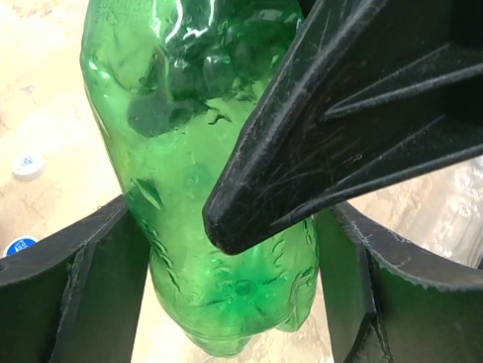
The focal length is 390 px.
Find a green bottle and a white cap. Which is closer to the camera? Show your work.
Green bottle: at (194, 17), depth ≈ 8.0 cm
White cap: at (29, 165), depth ≈ 37.8 cm
Depths: 8.0 < 37.8
Answer: green bottle
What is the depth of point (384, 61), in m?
0.08
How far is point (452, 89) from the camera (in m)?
0.10
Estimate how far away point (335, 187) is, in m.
0.09
